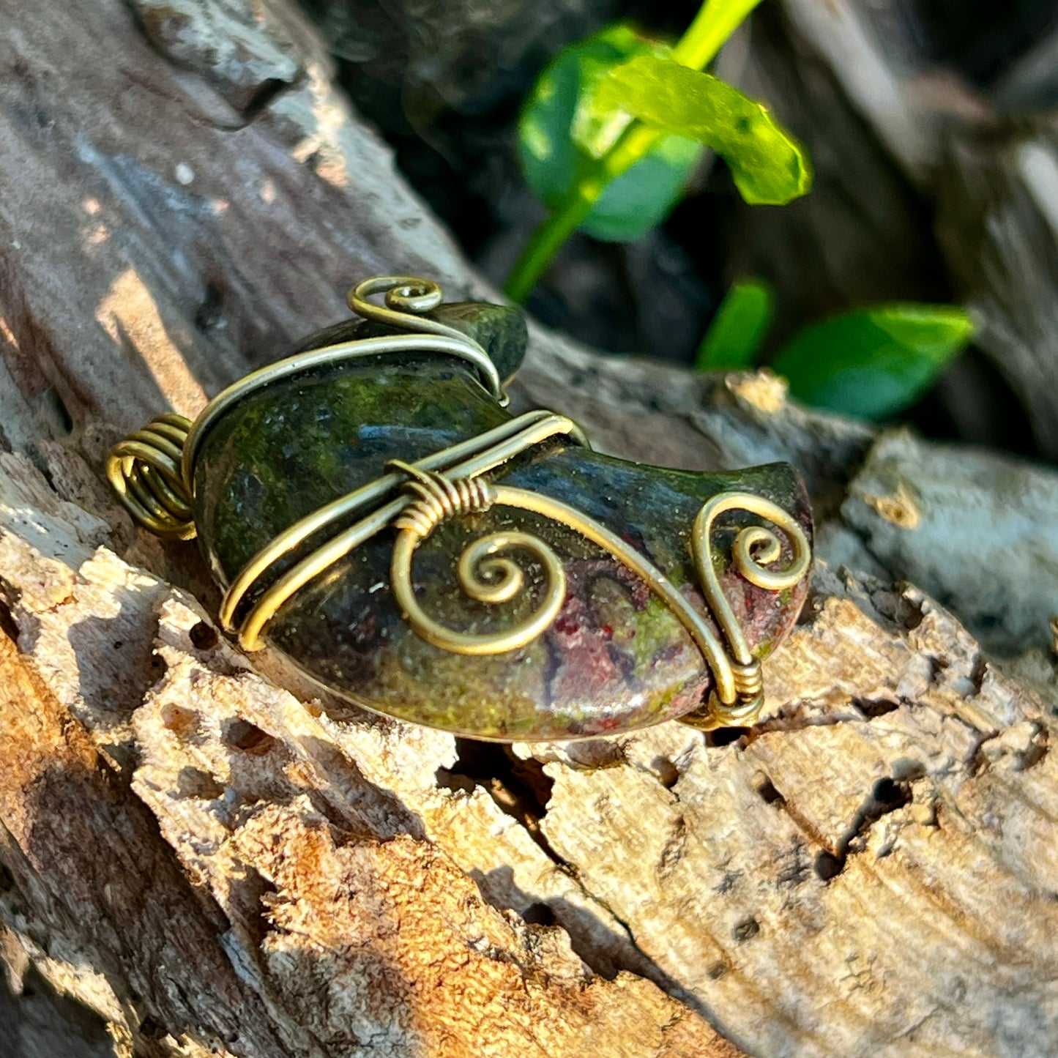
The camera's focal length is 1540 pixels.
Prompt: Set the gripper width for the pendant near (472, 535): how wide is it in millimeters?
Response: 28

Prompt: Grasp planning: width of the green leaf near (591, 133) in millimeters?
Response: 16

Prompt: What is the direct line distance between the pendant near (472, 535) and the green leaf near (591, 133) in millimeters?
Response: 54

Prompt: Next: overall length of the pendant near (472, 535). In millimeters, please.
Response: 45

